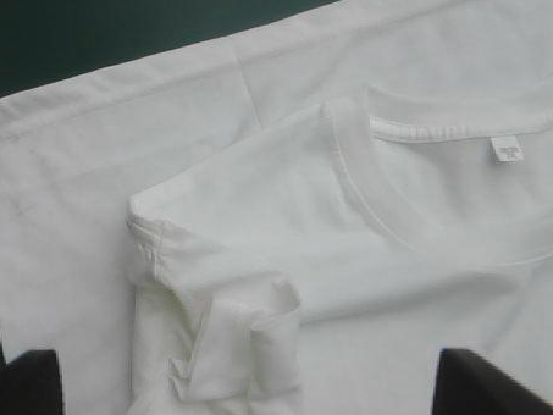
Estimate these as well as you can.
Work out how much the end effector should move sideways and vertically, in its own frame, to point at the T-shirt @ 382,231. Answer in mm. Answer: right 76 mm / down 46 mm
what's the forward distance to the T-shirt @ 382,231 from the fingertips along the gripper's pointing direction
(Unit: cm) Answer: roughly 21.1 cm
